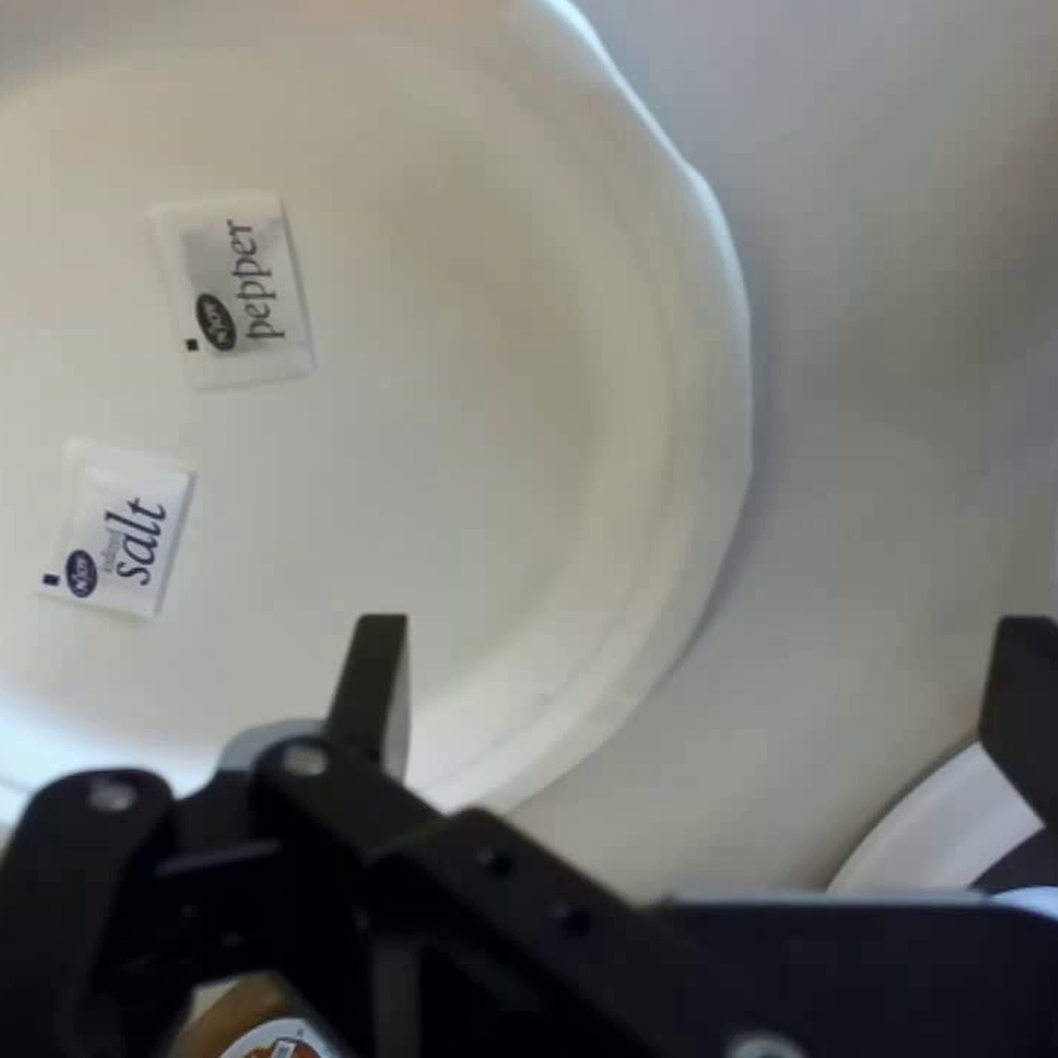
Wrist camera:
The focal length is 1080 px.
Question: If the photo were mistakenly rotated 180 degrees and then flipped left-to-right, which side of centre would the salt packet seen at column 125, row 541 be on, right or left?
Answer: Left.

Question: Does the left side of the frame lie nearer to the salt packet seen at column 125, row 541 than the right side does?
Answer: Yes.

